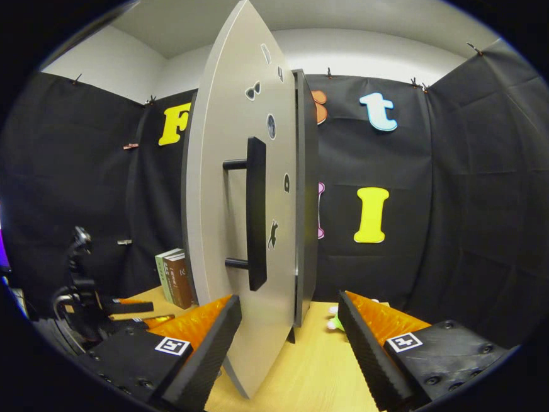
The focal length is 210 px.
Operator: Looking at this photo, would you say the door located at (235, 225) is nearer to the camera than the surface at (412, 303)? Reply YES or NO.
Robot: YES
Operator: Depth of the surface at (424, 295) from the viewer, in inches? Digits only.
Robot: 32
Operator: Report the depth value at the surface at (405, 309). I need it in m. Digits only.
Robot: 0.93
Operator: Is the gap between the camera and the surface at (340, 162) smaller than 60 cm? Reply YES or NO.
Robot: NO
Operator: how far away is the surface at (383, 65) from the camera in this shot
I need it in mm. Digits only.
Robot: 893
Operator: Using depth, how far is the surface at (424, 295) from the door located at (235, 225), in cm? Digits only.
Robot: 121
